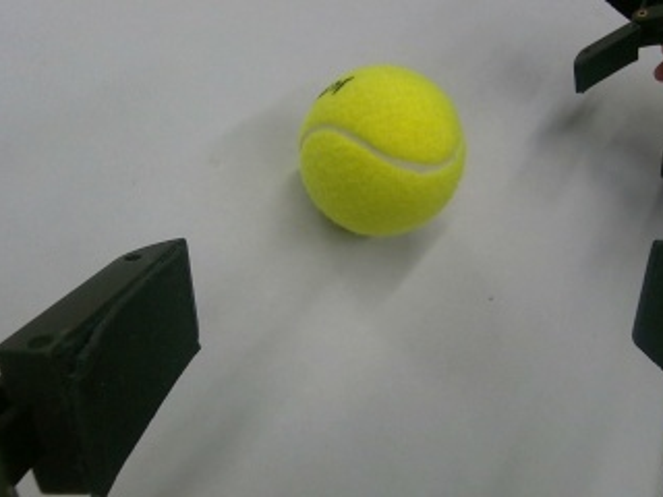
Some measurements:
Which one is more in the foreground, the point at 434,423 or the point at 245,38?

point at 434,423

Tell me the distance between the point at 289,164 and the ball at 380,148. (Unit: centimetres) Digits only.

6.8

